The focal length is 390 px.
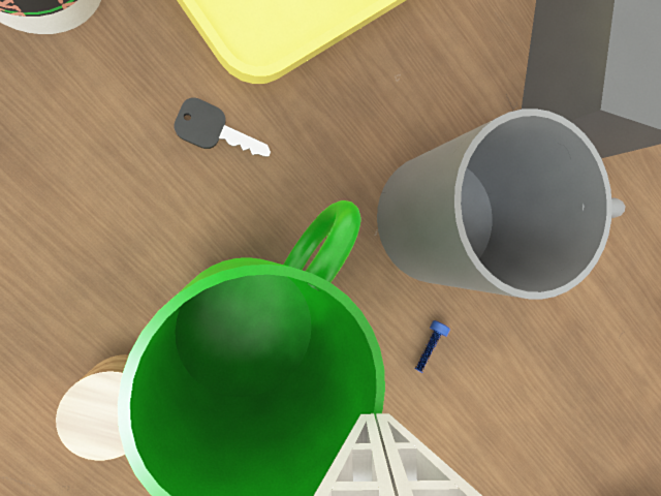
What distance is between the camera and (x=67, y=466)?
19.3 centimetres

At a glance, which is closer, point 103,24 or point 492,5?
point 103,24

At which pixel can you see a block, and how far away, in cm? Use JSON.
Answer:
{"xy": [599, 69], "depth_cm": 20.9}

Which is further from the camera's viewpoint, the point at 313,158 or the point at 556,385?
the point at 556,385

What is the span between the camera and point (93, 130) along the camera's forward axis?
0.196 metres

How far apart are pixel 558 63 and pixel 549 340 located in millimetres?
180

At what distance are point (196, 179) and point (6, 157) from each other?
0.087 m

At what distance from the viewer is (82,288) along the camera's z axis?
0.639 feet

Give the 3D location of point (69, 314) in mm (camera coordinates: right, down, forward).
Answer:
(-130, 33, 193)

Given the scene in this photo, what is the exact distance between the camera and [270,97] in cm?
22.0

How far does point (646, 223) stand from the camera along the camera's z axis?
29.2 centimetres

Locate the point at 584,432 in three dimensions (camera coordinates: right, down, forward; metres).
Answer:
(0.180, 0.131, 0.276)

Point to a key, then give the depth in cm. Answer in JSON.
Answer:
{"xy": [212, 128], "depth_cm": 20.8}

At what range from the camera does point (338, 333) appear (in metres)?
0.164

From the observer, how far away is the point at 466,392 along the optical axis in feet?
0.825

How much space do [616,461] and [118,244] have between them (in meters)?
0.364

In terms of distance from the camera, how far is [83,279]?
0.639 feet

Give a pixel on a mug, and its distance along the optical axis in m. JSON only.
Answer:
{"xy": [253, 374], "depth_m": 0.212}

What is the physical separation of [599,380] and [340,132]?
0.834 ft

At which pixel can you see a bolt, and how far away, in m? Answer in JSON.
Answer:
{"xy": [432, 343], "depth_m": 0.237}

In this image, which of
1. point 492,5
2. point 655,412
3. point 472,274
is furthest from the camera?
point 655,412

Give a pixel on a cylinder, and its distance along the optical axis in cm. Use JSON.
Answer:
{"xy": [93, 412], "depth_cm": 17.0}
